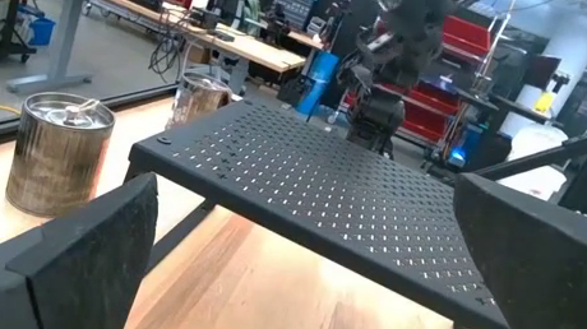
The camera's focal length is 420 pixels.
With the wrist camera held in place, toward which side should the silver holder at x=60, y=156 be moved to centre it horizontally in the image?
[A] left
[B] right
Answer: B
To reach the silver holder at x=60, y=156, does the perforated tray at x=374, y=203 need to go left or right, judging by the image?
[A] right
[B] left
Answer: B
